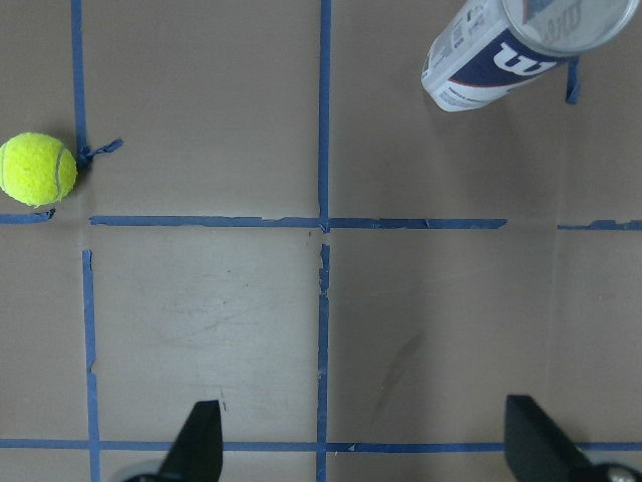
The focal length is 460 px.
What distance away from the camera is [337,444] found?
0.496 metres

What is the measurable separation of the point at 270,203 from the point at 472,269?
0.715ft

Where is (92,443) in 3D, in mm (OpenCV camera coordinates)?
(-248, 217, 494)

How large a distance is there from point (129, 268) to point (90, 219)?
0.204 feet

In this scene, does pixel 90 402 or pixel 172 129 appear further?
pixel 90 402

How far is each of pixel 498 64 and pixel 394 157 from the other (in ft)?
0.566

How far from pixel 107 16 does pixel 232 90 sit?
0.137 meters

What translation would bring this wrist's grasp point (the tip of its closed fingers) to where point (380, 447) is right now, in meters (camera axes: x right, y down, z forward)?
(0.047, 0.164, 0.337)

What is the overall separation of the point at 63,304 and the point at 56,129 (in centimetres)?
17.7

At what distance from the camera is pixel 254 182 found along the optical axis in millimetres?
465

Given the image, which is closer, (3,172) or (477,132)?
(3,172)

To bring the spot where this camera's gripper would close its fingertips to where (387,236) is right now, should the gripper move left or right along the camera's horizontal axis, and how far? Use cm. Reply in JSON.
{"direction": "right", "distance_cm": 5.2}

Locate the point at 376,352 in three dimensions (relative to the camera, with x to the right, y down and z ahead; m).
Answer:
(0.054, 0.118, 0.486)

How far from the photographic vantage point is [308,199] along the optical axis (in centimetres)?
46.7

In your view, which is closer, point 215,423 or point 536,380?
point 215,423

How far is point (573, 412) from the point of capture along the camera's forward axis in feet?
1.624

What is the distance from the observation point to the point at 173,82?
453 millimetres

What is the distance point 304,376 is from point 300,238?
5.73 inches

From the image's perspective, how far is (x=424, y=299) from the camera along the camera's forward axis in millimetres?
480

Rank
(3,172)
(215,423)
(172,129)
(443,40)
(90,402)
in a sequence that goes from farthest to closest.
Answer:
(90,402), (172,129), (3,172), (443,40), (215,423)

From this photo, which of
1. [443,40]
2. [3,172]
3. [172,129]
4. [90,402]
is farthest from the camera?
[90,402]

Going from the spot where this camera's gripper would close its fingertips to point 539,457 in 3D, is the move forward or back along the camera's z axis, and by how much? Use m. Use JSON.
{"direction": "back", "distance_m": 0.039}

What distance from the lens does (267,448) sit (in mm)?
496

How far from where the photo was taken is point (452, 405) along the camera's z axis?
493 mm

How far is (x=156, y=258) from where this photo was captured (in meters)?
0.472

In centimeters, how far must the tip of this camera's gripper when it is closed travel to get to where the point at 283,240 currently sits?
32.1

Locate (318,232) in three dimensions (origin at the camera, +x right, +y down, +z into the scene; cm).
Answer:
(-0.7, -0.8, 47.1)
